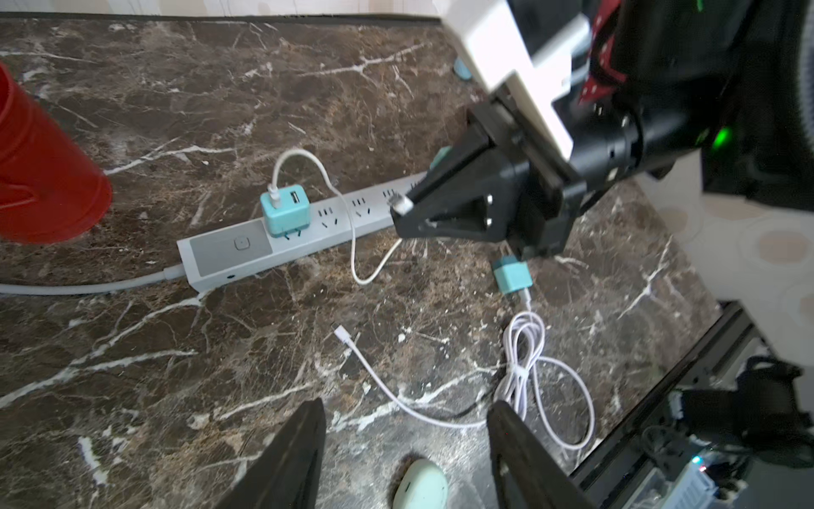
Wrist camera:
**Still short of the mint case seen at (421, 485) after the jaws advance 4 centimeters straight ahead?**
yep

**How should I move — left/right, up/down — so the gripper aims at the mint case, in cm? Positive means right and up.**
(2, -21)

